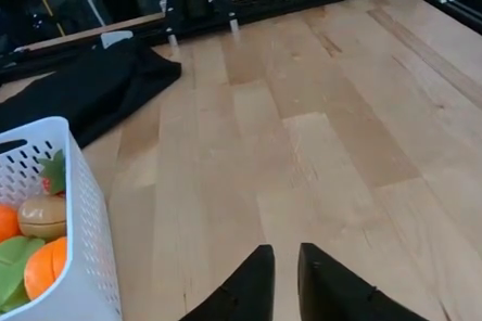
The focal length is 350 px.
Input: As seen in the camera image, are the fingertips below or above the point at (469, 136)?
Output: below
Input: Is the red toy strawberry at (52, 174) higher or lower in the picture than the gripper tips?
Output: higher
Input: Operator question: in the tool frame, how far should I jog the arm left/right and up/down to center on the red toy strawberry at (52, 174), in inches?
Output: left 7.2 / down 1.0
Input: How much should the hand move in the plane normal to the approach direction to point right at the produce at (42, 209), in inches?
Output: left 7.3 / down 2.0
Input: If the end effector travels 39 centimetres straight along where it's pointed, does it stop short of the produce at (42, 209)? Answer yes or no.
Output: no
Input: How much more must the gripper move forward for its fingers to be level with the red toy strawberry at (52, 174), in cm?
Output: 18.7
